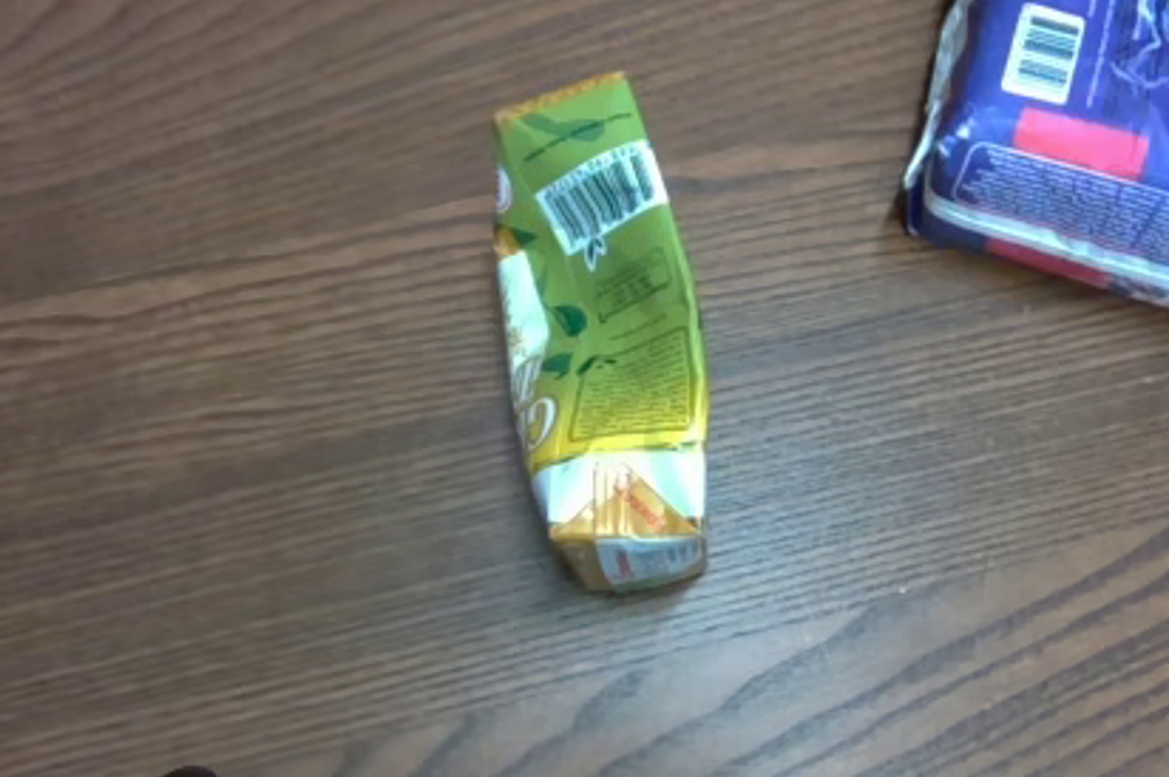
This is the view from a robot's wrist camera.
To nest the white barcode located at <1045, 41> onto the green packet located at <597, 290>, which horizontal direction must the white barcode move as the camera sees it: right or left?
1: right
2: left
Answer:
2: left
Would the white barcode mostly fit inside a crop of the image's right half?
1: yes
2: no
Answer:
1: yes
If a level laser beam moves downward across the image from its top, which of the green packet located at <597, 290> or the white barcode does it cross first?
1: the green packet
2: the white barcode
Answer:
2: the white barcode
